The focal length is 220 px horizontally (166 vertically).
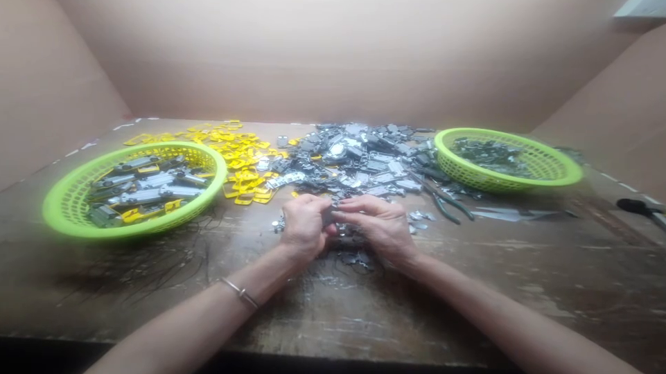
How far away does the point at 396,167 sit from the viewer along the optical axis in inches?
17.74

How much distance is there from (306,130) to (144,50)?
47.9cm

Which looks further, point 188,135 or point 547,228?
point 188,135

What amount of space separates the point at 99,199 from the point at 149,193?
0.248 ft

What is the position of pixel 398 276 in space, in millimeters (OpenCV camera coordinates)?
(79, 147, 319)

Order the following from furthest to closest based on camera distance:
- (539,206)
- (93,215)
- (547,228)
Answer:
(539,206) → (547,228) → (93,215)

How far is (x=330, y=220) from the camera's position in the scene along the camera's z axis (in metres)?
0.316

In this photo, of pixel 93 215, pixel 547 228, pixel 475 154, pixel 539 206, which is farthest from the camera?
pixel 475 154

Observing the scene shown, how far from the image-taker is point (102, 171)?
302 millimetres

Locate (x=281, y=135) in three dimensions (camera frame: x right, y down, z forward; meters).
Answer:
(-0.139, -0.183, 0.550)

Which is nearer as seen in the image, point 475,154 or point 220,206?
point 220,206

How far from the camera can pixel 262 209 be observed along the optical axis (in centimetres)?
36.8

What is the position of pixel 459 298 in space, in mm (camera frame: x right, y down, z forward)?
(120, 141, 259)

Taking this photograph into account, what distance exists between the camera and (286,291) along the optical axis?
28.2cm

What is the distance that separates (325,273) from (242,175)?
259 millimetres

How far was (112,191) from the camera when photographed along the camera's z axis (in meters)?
0.282

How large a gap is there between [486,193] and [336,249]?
1.079 ft

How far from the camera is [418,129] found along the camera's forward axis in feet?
2.175

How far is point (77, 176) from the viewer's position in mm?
272

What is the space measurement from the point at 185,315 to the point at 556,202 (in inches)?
24.53

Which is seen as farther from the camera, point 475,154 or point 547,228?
point 475,154

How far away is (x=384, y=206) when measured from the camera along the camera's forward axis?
28.5 centimetres

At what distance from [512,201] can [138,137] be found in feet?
2.757
